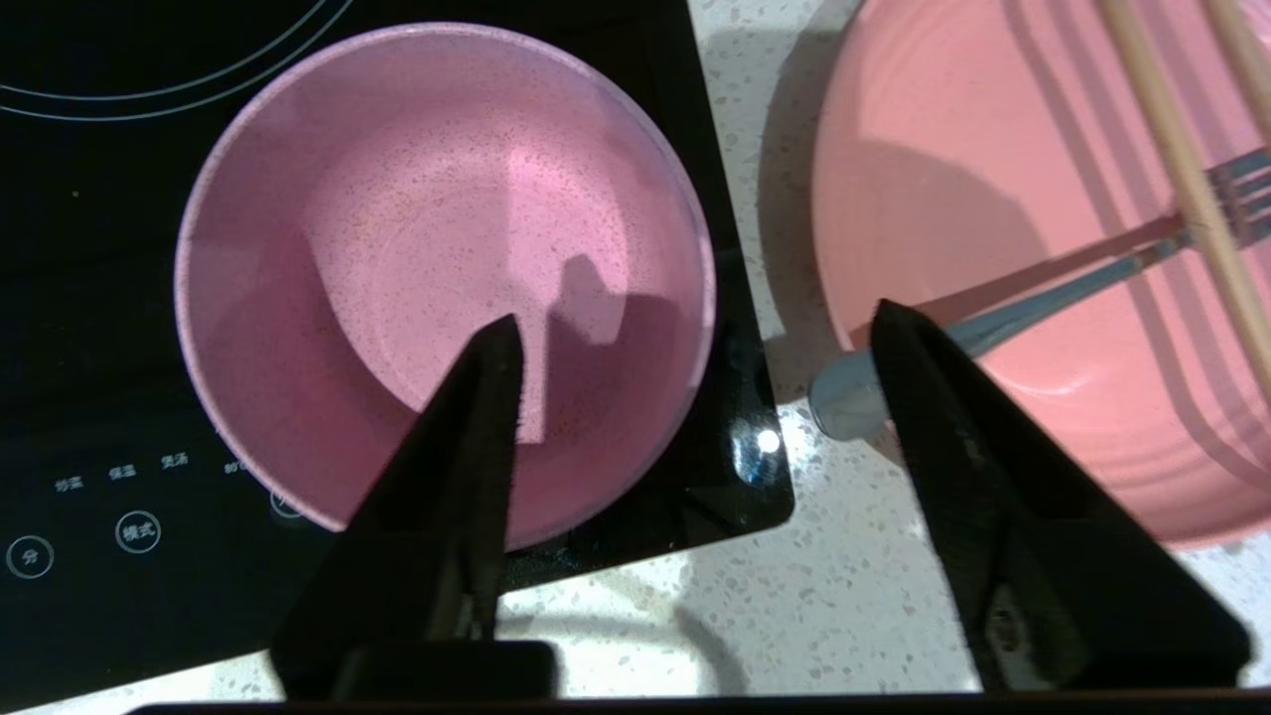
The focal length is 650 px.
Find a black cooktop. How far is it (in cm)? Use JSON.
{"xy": [161, 557], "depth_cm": 19.2}
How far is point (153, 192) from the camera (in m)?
0.190
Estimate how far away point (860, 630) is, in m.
0.213
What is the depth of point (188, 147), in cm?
19.0
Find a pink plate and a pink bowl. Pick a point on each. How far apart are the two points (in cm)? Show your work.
Pink plate: pixel (986, 170), depth ≈ 20.1 cm
Pink bowl: pixel (443, 187), depth ≈ 18.7 cm
Gap across the image ≈ 16.7 cm
Depth gap = 20.1 - 18.7 = 1.4 cm
Straight-line distance = sqrt(gap across the image^2 + depth gap^2) = sqrt(16.7^2 + 1.4^2) = 16.8 cm
